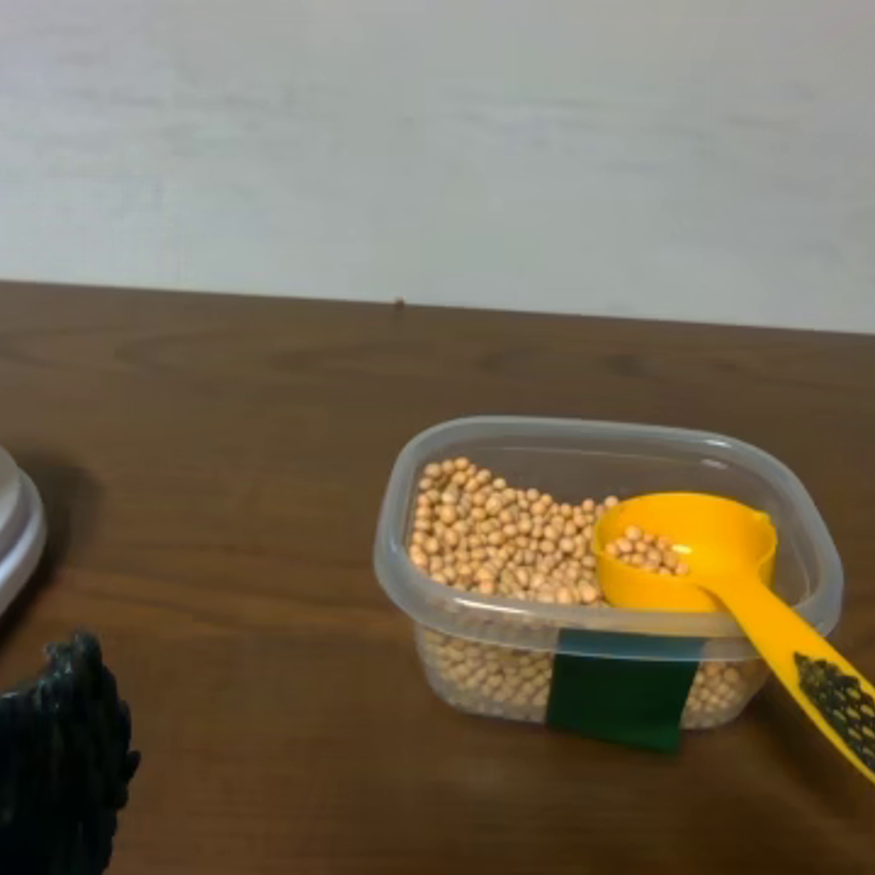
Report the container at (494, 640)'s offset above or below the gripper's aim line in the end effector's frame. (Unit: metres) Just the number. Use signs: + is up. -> -0.09
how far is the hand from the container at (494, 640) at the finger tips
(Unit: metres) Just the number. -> 0.15
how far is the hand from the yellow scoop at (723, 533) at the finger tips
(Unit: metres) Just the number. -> 0.22
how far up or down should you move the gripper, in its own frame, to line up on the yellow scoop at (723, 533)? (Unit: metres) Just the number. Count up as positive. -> -0.09
